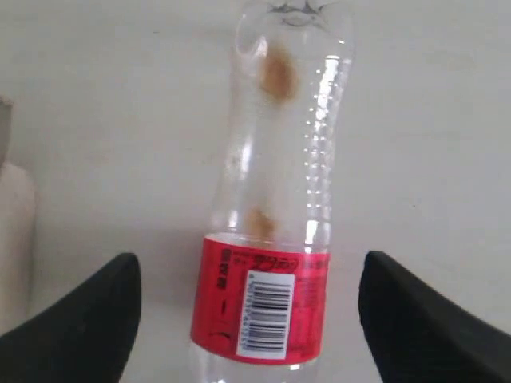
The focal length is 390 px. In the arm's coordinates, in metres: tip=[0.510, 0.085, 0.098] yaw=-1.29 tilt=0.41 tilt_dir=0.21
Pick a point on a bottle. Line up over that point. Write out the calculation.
Bottle: pixel (271, 239)
Going straight down, the gripper lands at: (247, 256)
Offset right in the picture ≈ 0.016 m
Offset up in the picture ≈ 0.001 m
Picture right, in the arm's axes = (cos(yaw), sin(yaw)) = (cos(-1.29), sin(-1.29)) = (0.277, -0.961)
Picture up, in the arm's axes = (-sin(yaw), cos(yaw)) = (0.961, 0.277)
Move = offset right × picture right + offset up × picture up = 0.016 × (0.277, -0.961) + 0.001 × (0.961, 0.277) = (0.005, -0.015) m
Goal = tip + move = (0.510, 0.085) + (0.005, -0.015) = (0.515, 0.070) m
Distance to move = √(0.005² + (-0.015)²) = 0.016 m
Lined up already (within 0.02 m)? 0.016 < 0.02, so yes
